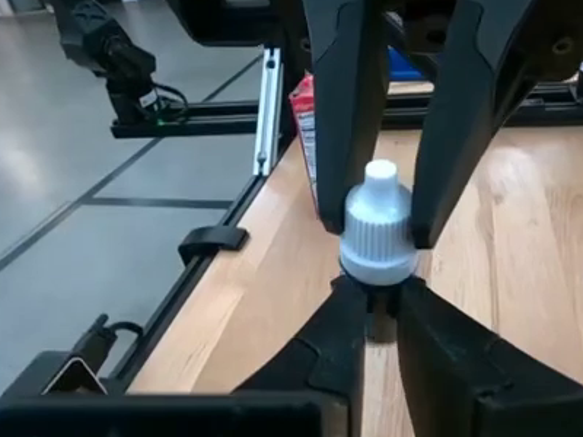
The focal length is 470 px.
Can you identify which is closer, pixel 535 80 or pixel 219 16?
pixel 535 80

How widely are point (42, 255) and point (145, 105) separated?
5.457 ft

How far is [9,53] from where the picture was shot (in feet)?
17.70

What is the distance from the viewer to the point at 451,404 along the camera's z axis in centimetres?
6.5

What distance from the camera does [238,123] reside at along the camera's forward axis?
0.64m

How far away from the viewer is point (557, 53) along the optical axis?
0.388 feet

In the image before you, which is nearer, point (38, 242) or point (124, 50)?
point (124, 50)

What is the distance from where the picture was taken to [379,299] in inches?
3.83

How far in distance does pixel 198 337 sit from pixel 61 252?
1953 millimetres

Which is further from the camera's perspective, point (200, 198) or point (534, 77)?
point (200, 198)

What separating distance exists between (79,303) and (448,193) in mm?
1867

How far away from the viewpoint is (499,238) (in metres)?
0.37

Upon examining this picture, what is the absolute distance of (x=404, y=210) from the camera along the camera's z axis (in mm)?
93

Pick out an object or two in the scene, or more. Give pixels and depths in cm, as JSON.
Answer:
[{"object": "small white-capped bottle", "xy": [378, 226], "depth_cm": 9.1}]

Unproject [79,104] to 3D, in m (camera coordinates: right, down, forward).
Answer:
(-1.674, -0.909, 3.857)

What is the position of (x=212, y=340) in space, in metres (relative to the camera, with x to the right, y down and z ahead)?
(-0.055, 0.086, 0.336)

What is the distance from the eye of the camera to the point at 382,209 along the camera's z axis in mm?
93

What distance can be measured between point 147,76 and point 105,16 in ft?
0.29
